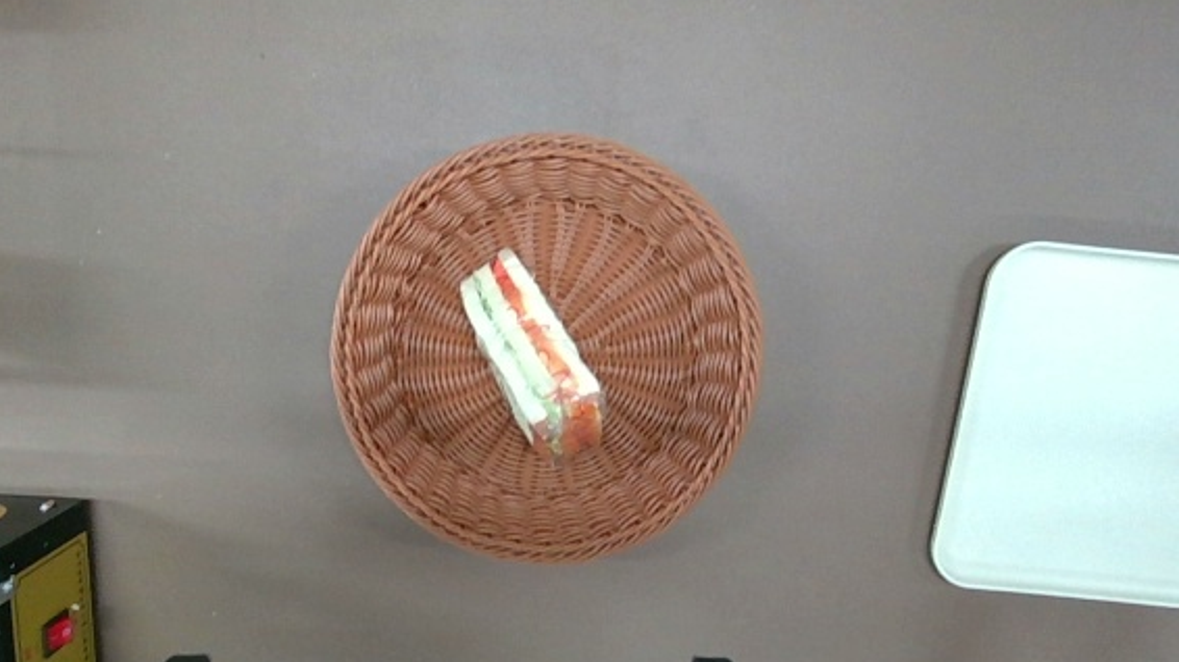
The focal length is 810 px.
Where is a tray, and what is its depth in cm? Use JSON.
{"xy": [1075, 423], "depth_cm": 60.4}
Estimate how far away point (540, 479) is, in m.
0.610
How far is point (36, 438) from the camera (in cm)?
62.8
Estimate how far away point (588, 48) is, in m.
0.563
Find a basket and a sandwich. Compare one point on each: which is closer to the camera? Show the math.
Basket: pixel (411, 442), depth ≈ 59.6 cm
Sandwich: pixel (532, 350), depth ≈ 50.7 cm
Compare the depths: 50.7 < 59.6
Answer: sandwich
